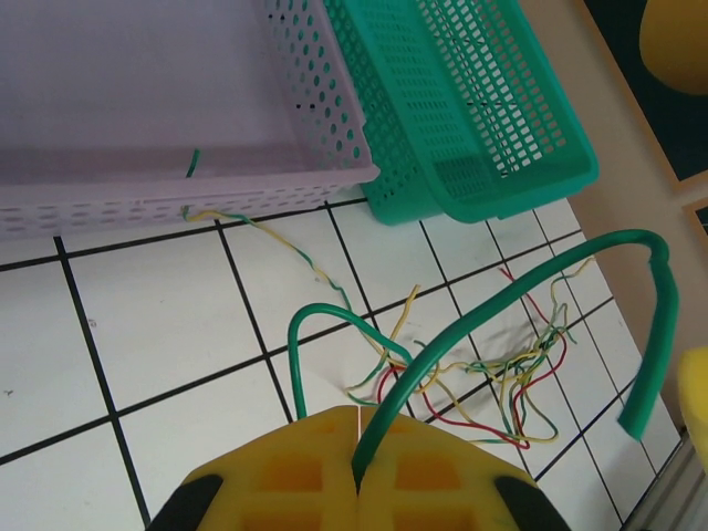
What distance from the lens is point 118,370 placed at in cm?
25.8

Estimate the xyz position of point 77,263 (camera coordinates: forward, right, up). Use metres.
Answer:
(0.264, -0.167, 0.003)

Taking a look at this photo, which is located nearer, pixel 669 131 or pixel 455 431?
pixel 455 431

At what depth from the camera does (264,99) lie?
37.8cm

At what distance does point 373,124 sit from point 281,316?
0.166 metres

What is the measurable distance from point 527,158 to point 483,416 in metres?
0.286

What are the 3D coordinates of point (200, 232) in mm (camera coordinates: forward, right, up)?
(312, -108, 25)

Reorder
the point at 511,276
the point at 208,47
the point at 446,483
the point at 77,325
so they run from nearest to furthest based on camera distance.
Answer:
1. the point at 446,483
2. the point at 77,325
3. the point at 208,47
4. the point at 511,276

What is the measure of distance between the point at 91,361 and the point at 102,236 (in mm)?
78

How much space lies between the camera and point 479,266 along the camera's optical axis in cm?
46.2

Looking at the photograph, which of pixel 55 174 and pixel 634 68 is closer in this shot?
pixel 55 174

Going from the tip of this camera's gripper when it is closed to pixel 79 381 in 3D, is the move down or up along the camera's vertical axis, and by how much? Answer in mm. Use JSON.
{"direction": "down", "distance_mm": 30}

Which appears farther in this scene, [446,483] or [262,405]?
[262,405]

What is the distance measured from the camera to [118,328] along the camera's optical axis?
0.869 feet

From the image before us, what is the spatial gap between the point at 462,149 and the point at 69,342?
0.429 meters

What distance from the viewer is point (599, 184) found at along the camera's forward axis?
0.620 m

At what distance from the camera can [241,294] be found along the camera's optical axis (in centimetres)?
31.3

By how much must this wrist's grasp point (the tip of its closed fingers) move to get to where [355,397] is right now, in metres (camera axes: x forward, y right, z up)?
(0.240, 0.001, -0.065)

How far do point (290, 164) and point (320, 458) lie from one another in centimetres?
32.5

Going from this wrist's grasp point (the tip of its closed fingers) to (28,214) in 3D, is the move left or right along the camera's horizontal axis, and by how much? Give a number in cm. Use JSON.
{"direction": "left", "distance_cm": 16.5}

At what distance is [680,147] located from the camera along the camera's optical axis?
545 millimetres

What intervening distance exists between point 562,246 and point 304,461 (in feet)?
1.864

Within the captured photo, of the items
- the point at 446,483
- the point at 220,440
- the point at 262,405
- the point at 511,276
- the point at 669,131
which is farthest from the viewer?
the point at 669,131

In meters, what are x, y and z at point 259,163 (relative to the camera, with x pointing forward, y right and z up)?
(0.354, -0.075, 0.085)

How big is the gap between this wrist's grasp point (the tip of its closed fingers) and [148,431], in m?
0.212

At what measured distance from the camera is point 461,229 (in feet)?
1.524

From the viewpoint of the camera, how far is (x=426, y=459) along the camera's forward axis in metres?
0.071
